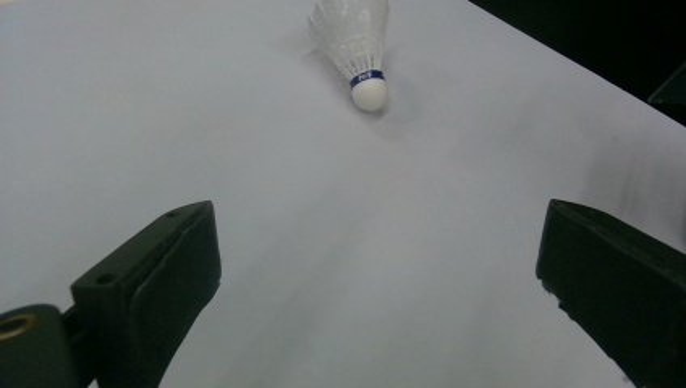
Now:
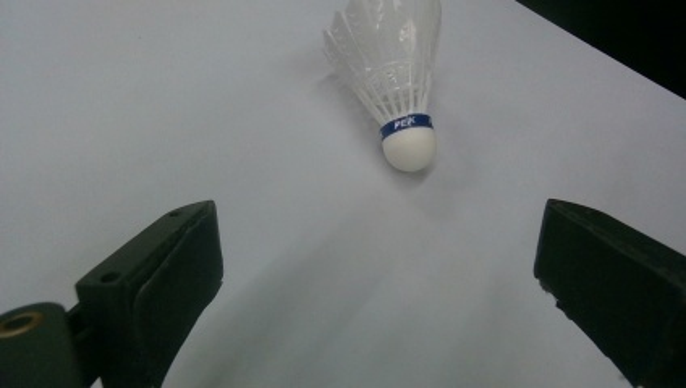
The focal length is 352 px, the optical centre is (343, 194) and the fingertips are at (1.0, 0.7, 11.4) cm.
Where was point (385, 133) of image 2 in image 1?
[352, 85]
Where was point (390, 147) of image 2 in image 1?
[356, 93]
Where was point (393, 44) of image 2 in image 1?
[355, 24]
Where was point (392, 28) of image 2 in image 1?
[354, 13]
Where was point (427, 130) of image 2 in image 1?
[381, 81]
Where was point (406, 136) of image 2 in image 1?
[366, 85]
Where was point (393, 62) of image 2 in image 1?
[356, 36]
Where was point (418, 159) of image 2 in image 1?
[375, 100]
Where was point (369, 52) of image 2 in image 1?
[339, 30]
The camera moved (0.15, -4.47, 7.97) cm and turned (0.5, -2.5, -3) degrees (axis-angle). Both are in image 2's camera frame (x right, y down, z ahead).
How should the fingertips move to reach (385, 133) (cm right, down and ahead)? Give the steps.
Same point in image 1: (352, 85)
Lens distortion: small
Corrected for the turn = (352, 85) rotated by (-0.5, 2.5, 3) degrees = (373, 89)
Parallax in y = 89 - 133 = -44 px
Pixels from centre = 89 - 194 = -105 px
Depth = (focal length * move down - pixels from centre * move ahead) / parallax = (352 * (-4.47) - (-105) * 7.97) / (-44) = (-1573.44 - (-836.85)) / (-44) = -736.59 / (-44) = 16.7 cm
Right of the camera = (x - centre x) * depth / focal length = (385 - 343) * 16.7 / 352 = 2.0 cm
Down from the camera = (y - centre y) * depth / focal length = (133 - 194) * 16.7 / 352 = -2.9 cm
Offset = (right, down, depth) - fingertips = (2.0, -2.9, 16.7) - (1.0, 0.7, 11.4) = (1.0, -3.6, 5.3) cm
If I closed now, would that point be between the fingertips? no
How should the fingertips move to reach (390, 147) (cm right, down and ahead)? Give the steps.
Same point in image 1: (356, 93)
Lens distortion: small
Corrected for the turn = (356, 93) rotated by (-0.5, 2.5, 3) degrees = (377, 97)
Parallax in y = 97 - 147 = -50 px
Pixels from centre = 97 - 194 = -97 px
Depth = (focal length * move down - pixels from centre * move ahead) / parallax = (352 * (-4.47) - (-97) * 7.97) / (-50) = (-1573.44 - (-773.09)) / (-50) = -800.35 / (-50) = 16.0 cm
Right of the camera = (x - centre x) * depth / focal length = (390 - 343) * 16.0 / 352 = 2.1 cm
Down from the camera = (y - centre y) * depth / focal length = (147 - 194) * 16.0 / 352 = -2.1 cm
Offset = (right, down, depth) - fingertips = (2.1, -2.1, 16.0) - (1.0, 0.7, 11.4) = (1.1, -2.8, 4.6) cm
If I closed now, would that point be between the fingertips? no
